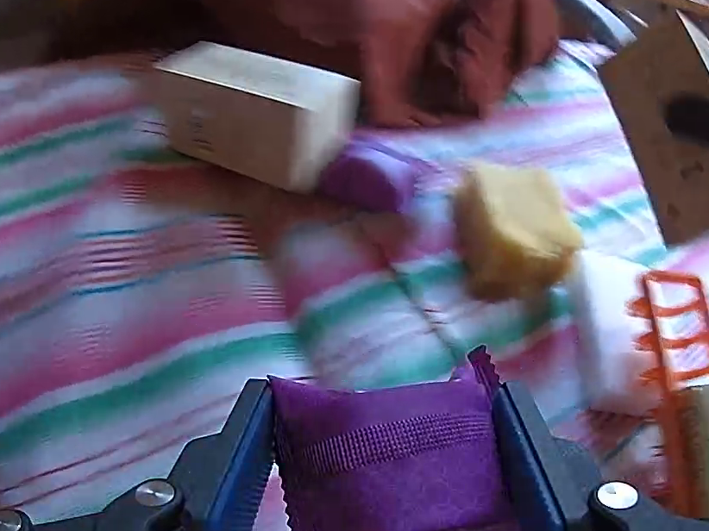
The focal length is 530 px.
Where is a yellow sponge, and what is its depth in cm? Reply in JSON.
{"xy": [517, 238], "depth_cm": 25.9}
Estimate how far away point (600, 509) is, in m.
0.07
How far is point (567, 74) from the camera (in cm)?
50.7
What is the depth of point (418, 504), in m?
0.10
